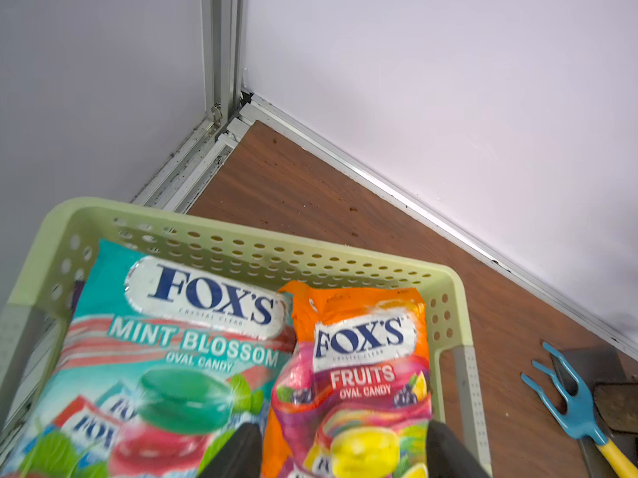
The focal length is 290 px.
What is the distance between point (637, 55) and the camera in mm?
211

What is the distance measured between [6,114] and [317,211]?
0.785 feet

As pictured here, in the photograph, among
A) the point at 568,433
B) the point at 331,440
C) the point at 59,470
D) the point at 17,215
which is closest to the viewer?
the point at 59,470

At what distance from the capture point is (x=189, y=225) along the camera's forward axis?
0.205 metres

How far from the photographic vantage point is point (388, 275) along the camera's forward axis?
26.1 cm

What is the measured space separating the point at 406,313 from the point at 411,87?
0.713 feet

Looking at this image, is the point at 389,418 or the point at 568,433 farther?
the point at 568,433

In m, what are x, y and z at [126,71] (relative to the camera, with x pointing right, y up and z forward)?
(-0.146, 0.119, 0.242)

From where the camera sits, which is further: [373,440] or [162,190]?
[162,190]

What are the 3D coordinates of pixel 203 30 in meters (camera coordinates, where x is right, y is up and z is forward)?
(-0.109, 0.185, 0.299)

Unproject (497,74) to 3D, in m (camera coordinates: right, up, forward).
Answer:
(0.162, 0.139, 0.260)

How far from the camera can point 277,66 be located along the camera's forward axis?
346 millimetres

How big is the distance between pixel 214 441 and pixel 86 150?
0.221m

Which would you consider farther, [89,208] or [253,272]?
[253,272]

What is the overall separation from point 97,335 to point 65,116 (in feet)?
0.472

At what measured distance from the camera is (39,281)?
0.163 metres

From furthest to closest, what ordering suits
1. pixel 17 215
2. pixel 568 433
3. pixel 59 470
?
pixel 568 433 > pixel 17 215 > pixel 59 470

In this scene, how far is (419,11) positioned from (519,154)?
170 mm

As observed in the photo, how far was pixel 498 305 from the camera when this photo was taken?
362mm

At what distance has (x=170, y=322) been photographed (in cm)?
17.1

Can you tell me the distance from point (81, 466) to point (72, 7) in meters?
0.230

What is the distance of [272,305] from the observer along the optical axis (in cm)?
20.1

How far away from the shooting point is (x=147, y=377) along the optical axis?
0.515 ft
